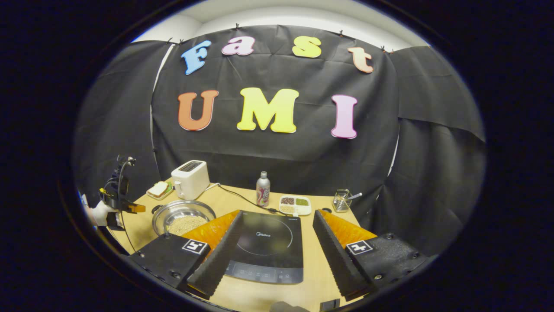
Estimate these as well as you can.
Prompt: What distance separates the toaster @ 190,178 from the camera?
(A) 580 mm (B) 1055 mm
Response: A

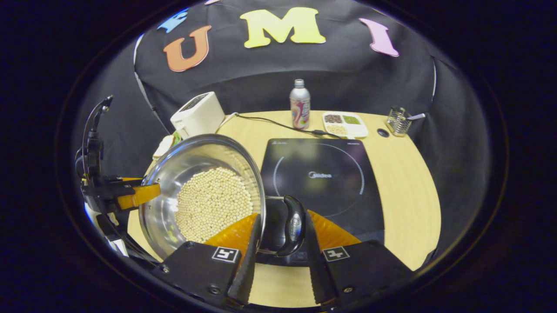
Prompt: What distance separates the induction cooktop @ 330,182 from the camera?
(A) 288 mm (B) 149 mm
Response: A

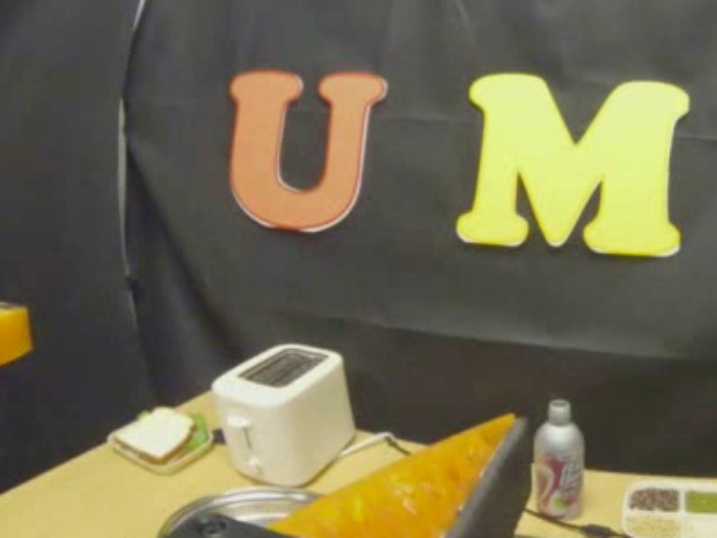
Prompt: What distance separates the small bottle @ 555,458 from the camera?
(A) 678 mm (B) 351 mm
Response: A

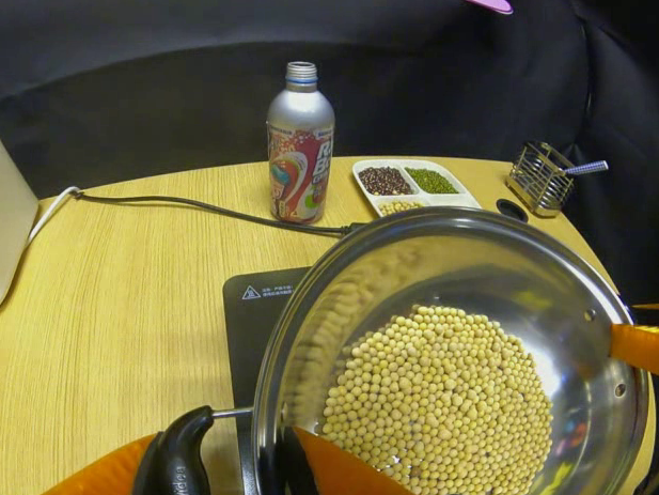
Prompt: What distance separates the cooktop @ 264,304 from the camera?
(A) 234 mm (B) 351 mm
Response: A

